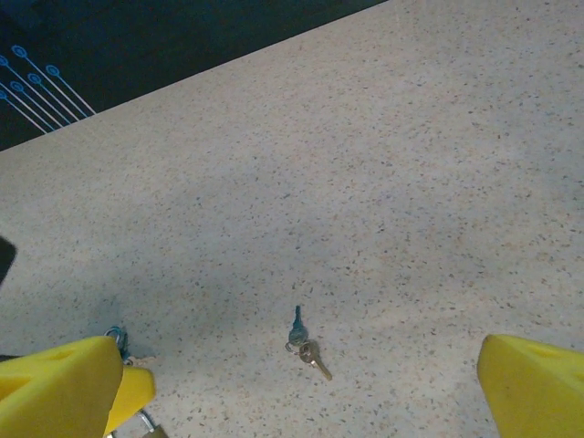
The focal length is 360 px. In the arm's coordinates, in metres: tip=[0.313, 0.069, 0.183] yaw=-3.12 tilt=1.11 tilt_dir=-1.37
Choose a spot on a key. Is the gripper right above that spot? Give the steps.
Key: pixel (308, 355)
Spot straight below the gripper: (389, 424)
Gap right in the image ≈ -0.052 m
Gap up in the image ≈ 0.047 m
Image right, in the arm's axes = (cos(yaw), sin(yaw)) = (cos(-3.12), sin(-3.12)) = (-1.000, -0.022)
Image up, in the arm's axes = (-sin(yaw), cos(yaw)) = (0.022, -1.000)
Move = gap right × image right + gap up × image up = -0.052 × (-1.000, -0.022) + 0.047 × (0.022, -1.000) = (0.053, -0.046) m
New position = tip + move = (0.313, 0.069) + (0.053, -0.046) = (0.366, 0.023) m
Distance to move = √(0.053² + (-0.046)²) = 0.070 m
Lined up (within 0.02 m)? 0.070 ≥ 0.02, so no
